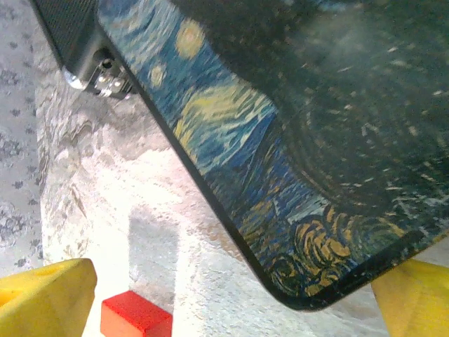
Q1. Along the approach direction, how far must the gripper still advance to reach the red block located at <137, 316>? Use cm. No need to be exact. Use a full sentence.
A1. The gripper's remaining advance to be level with the red block located at <137, 316> is 8 cm.

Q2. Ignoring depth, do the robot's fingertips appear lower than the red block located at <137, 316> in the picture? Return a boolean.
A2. False.

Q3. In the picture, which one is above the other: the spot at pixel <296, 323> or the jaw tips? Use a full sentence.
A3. In the picture, the jaw tips are above the spot at pixel <296, 323>.

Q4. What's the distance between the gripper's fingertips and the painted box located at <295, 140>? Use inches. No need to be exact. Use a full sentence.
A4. The distance from the fingertips to the painted box located at <295, 140> is 2 in.

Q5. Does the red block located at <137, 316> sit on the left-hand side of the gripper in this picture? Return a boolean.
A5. true

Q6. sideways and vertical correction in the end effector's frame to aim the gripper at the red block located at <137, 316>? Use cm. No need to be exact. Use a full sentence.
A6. In the gripper's frame, pointing the fingers straight at the red block located at <137, 316> calls for a shift of 7 cm left and 14 cm down.

